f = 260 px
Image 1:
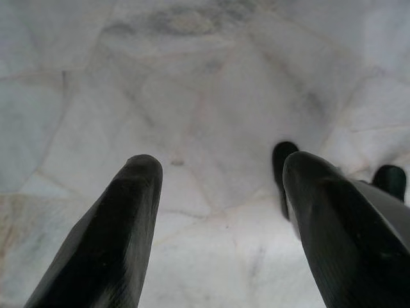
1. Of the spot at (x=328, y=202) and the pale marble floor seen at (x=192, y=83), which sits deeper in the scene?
The pale marble floor seen at (x=192, y=83)
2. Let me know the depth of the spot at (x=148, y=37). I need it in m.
~0.660 metres
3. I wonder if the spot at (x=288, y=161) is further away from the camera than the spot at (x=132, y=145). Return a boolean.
False
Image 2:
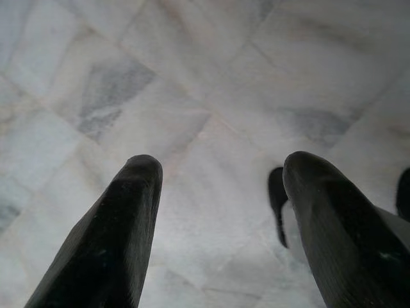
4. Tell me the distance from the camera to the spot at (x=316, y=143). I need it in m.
~0.618 metres
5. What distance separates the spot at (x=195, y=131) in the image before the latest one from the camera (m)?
~0.653 metres
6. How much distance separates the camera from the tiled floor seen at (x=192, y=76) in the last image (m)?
~0.657 metres
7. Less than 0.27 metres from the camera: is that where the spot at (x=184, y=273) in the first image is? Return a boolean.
False
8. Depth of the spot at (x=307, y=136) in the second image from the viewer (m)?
~0.621 metres
